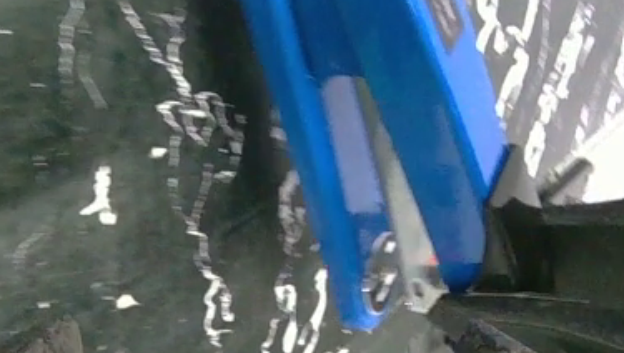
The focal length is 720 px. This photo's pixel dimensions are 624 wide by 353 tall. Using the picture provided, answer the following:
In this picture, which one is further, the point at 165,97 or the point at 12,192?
the point at 165,97

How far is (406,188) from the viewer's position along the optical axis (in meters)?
0.200

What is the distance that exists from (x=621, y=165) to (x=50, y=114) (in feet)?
2.076

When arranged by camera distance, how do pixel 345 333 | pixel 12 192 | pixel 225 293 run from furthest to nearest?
pixel 345 333
pixel 225 293
pixel 12 192

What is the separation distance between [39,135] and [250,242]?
0.094 metres

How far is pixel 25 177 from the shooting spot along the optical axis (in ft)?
0.504

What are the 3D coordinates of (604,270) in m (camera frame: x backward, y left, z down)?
(-0.217, -0.087, 0.028)

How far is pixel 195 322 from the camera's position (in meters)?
0.223

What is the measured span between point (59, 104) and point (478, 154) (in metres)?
0.099

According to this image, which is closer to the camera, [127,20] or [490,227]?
[127,20]

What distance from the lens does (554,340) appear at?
0.610ft

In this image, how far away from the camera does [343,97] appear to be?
18.8 centimetres

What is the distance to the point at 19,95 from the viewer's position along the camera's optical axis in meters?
0.146

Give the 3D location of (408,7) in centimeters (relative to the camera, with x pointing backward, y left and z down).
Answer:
(-16.1, -2.1, -3.6)

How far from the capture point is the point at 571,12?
16.41 inches

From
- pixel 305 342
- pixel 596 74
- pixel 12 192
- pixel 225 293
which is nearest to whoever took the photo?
pixel 12 192

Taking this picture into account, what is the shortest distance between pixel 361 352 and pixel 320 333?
0.054 meters

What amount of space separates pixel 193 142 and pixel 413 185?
0.060 m

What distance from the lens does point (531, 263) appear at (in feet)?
0.677

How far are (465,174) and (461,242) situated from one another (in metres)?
0.022

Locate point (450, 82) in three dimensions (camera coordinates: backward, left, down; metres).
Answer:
(-0.170, -0.032, -0.021)

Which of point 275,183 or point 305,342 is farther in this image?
point 305,342

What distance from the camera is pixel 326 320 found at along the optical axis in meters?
0.301
